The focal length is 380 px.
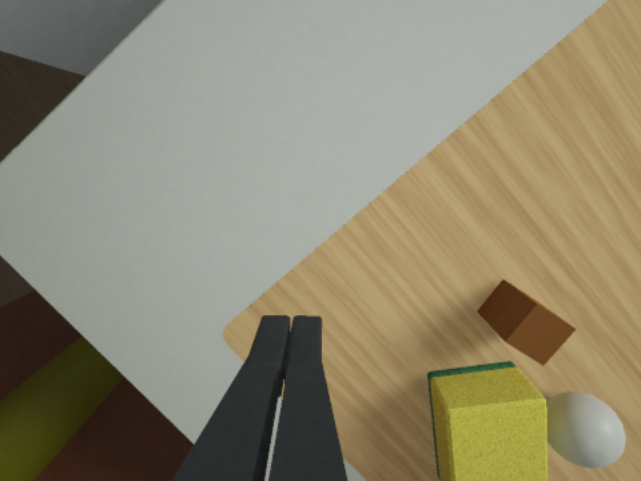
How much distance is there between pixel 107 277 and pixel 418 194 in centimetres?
20.1

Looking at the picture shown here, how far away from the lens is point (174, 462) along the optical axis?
0.665 m

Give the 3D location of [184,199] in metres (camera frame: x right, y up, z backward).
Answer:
(-0.082, 0.025, -0.227)

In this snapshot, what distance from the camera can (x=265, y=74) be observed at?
0.209 metres

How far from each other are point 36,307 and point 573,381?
0.752m

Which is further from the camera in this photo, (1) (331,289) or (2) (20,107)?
(2) (20,107)

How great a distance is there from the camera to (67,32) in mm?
457

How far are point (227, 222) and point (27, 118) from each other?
115.4 cm

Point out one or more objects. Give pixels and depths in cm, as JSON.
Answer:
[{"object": "sponge", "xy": [488, 424], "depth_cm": 21.6}, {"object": "block", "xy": [525, 322], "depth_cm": 20.2}, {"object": "ball", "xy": [584, 429], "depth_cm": 22.1}]

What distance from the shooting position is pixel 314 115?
0.704 ft

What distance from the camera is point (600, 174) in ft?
0.727

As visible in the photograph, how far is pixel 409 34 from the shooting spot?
0.204m

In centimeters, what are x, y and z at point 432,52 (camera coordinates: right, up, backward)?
(6.1, 10.2, -20.7)

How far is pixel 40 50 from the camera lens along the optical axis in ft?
1.477

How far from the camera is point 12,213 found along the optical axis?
0.751 feet

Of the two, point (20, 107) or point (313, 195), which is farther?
point (20, 107)

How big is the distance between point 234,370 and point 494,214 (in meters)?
0.195
